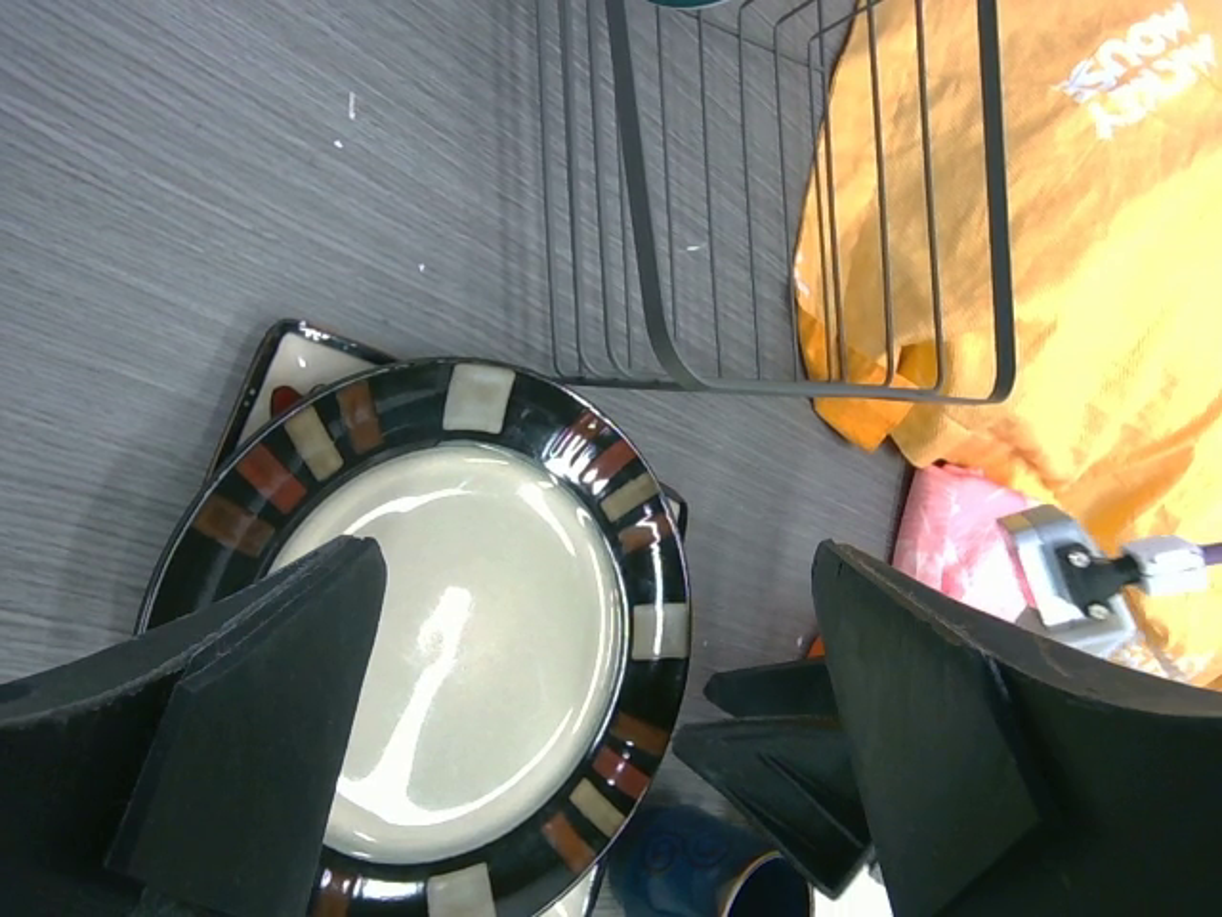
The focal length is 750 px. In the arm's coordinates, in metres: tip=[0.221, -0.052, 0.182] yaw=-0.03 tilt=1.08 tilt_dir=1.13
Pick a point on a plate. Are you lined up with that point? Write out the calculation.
Plate: pixel (503, 759)
Spot straight below the gripper: (325, 532)
Offset right in the image ≈ 0.073 m
Offset up in the image ≈ -0.097 m
Image right, in the arm's axes = (cos(yaw), sin(yaw)) = (cos(-0.03), sin(-0.03)) = (1.000, -0.030)
Image up, in the arm's axes = (-sin(yaw), cos(yaw)) = (0.030, 1.000)
Move = offset right × image right + offset up × image up = 0.073 × (1.000, -0.030) + (-0.097) × (0.030, 1.000) = (0.070, -0.099) m
Target = tip + move = (0.221, -0.052) + (0.070, -0.099) = (0.291, -0.151) m
Distance to move = √(0.070² + (-0.099)²) = 0.121 m
Lined up (within 0.02 m)? 0.121 ≥ 0.02, so no
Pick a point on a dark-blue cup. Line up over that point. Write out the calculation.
Dark-blue cup: pixel (680, 860)
Spot straight below the gripper: (325, 532)
Offset right in the image ≈ 0.154 m
Offset up in the image ≈ -0.152 m
Image right, in the arm's axes = (cos(yaw), sin(yaw)) = (cos(-0.03), sin(-0.03)) = (1.000, -0.030)
Image up, in the arm's axes = (-sin(yaw), cos(yaw)) = (0.030, 1.000)
Move = offset right × image right + offset up × image up = 0.154 × (1.000, -0.030) + (-0.152) × (0.030, 1.000) = (0.149, -0.157) m
Target = tip + move = (0.221, -0.052) + (0.149, -0.157) = (0.370, -0.209) m
Distance to move = √(0.149² + (-0.157)²) = 0.216 m
Lined up before the move (within 0.02 m)? 0.216 ≥ 0.02, so no
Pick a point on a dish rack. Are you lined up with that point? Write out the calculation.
Dish rack: pixel (680, 115)
Spot straight below the gripper: (325, 532)
Offset right in the image ≈ 0.180 m
Offset up in the image ≈ 0.224 m
Image right, in the arm's axes = (cos(yaw), sin(yaw)) = (cos(-0.03), sin(-0.03)) = (1.000, -0.030)
Image up, in the arm's axes = (-sin(yaw), cos(yaw)) = (0.030, 1.000)
Move = offset right × image right + offset up × image up = 0.180 × (1.000, -0.030) + 0.224 × (0.030, 1.000) = (0.187, 0.219) m
Target = tip + move = (0.221, -0.052) + (0.187, 0.219) = (0.408, 0.167) m
Distance to move = √(0.187² + 0.219²) = 0.288 m
Lined up (within 0.02 m)? 0.288 ≥ 0.02, so no
